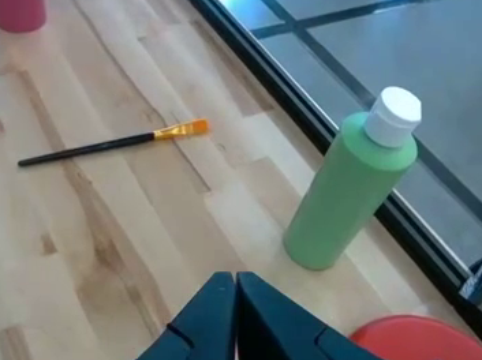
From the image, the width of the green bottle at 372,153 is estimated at 4.6cm.
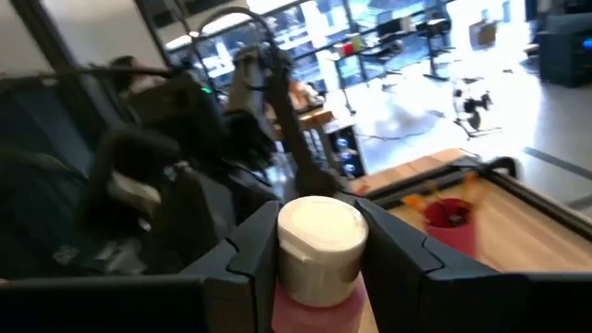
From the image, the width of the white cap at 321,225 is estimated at 2.5cm.
